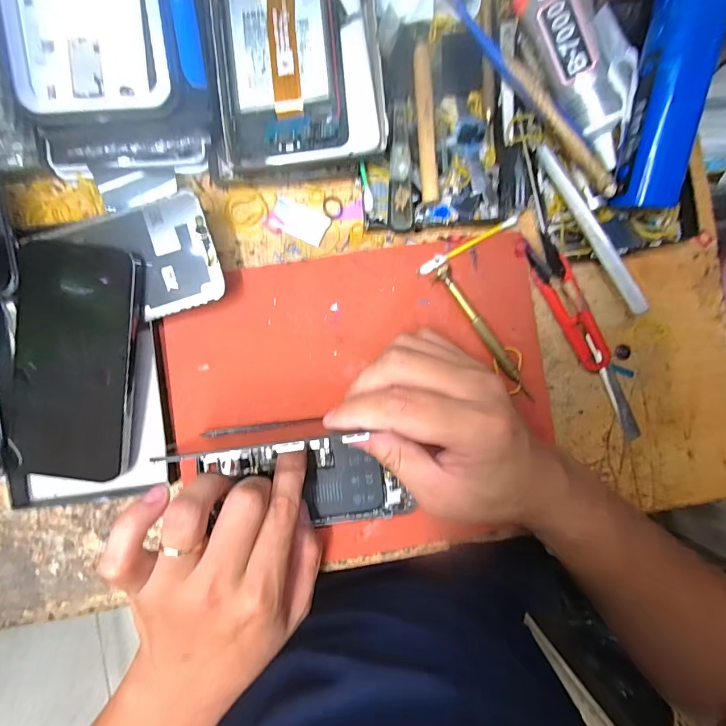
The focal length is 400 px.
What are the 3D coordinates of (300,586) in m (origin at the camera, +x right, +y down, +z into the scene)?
(-0.037, 0.134, 0.241)

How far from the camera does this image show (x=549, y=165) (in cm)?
27.2

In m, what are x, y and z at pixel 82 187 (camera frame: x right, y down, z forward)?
(-0.186, -0.116, 0.266)

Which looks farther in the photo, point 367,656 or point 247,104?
point 367,656

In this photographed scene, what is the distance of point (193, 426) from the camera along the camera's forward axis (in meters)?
0.267

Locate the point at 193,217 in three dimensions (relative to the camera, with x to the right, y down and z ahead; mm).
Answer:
(-103, -88, 245)

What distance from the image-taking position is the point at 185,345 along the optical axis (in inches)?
10.56

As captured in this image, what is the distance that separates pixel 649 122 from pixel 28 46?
0.362m

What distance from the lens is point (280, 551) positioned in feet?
0.720

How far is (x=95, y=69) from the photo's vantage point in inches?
9.02

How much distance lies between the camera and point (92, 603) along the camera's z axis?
26.8cm

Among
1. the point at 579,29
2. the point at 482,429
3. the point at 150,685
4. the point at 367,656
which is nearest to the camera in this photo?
the point at 482,429

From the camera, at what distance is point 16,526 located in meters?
0.265

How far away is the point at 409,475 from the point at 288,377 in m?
0.108

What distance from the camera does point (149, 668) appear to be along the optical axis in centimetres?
21.8

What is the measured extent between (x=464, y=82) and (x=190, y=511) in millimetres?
312

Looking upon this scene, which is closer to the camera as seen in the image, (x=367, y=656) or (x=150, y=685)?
(x=150, y=685)

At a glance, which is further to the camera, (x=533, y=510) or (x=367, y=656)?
(x=367, y=656)

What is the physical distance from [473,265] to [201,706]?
31.0 centimetres

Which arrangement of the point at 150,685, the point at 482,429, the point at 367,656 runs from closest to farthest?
the point at 482,429, the point at 150,685, the point at 367,656

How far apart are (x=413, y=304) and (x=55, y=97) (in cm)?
24.2

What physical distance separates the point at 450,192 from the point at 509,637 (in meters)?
0.386

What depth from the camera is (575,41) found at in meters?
0.248
